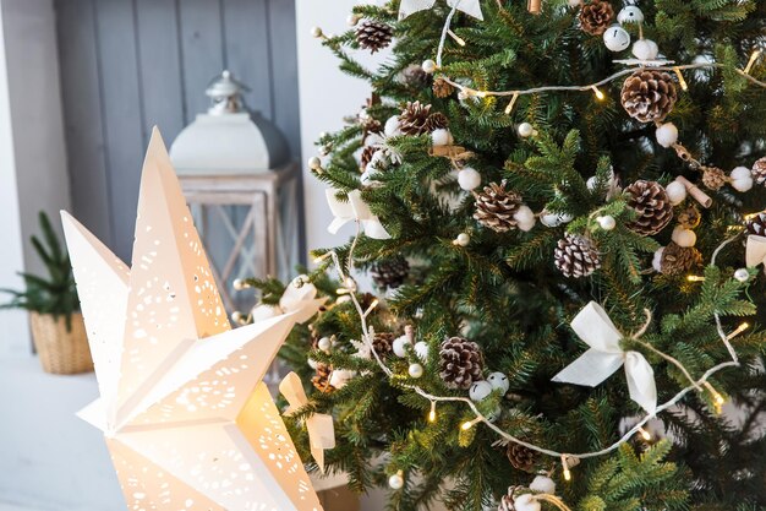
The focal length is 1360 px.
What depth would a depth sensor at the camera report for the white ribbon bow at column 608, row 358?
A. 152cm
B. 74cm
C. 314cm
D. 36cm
A. 152cm
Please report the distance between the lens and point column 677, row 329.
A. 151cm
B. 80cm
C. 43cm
A. 151cm
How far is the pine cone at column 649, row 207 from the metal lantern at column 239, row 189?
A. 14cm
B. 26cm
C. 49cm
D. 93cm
D. 93cm
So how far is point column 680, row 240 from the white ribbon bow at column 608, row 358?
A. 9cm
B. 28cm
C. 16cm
C. 16cm
